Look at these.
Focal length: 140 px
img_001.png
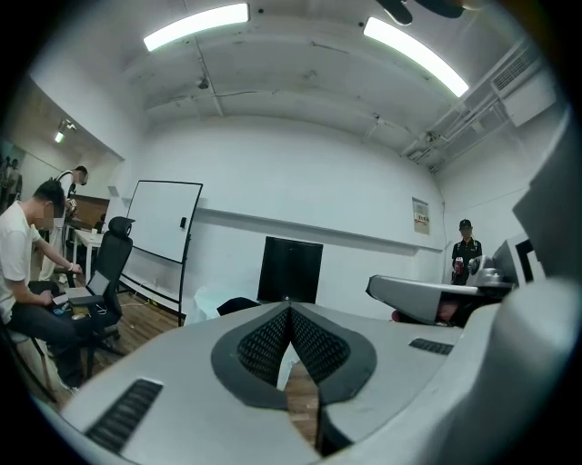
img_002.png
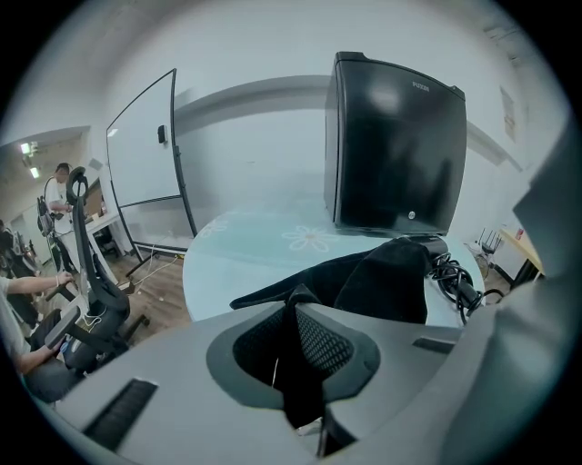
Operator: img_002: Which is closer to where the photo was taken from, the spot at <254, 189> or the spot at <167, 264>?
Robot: The spot at <254, 189>
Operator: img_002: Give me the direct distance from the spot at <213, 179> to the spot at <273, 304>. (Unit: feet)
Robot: 3.9 feet
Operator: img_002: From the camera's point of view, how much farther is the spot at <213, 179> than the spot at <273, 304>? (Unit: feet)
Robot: 2.9 feet
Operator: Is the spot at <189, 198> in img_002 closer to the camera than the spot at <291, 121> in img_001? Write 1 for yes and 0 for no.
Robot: 1
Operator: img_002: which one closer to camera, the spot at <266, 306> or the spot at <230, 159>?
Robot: The spot at <266, 306>
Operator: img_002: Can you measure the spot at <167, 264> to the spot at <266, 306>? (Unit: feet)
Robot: 6.3 feet
